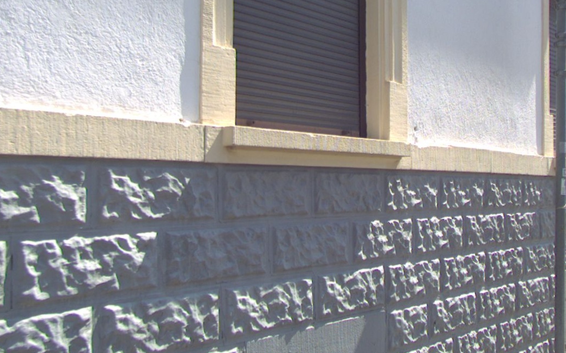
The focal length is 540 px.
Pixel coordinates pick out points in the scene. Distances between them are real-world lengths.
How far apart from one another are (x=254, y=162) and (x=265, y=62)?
497 millimetres

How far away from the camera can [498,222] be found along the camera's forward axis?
3.57 metres

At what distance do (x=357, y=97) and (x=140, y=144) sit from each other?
138 cm

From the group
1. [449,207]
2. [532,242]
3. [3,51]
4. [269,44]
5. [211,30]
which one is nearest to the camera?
[3,51]

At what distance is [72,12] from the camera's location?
186cm

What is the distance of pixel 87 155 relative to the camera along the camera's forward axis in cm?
183

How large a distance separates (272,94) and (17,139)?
3.93 feet

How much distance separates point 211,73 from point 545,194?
2918 mm

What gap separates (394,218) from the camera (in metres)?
2.86

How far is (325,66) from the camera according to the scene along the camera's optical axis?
109 inches

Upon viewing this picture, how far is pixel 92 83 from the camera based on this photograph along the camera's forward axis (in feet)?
6.19

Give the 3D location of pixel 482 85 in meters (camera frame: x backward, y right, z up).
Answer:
(-3.57, 1.32, 0.58)

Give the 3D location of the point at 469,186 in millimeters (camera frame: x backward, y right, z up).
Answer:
(-3367, 1165, -63)

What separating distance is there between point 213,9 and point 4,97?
879 mm

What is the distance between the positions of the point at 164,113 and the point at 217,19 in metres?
0.44

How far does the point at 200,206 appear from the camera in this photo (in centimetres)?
208

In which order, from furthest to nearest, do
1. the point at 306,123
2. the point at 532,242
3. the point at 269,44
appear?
the point at 532,242 → the point at 306,123 → the point at 269,44

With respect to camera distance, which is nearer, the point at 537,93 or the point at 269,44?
the point at 269,44

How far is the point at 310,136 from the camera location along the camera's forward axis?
2430 mm

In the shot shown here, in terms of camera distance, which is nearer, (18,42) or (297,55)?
(18,42)

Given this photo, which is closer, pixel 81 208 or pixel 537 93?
pixel 81 208

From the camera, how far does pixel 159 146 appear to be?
198 centimetres

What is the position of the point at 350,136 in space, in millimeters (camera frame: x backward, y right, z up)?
(-2740, 340, 194)
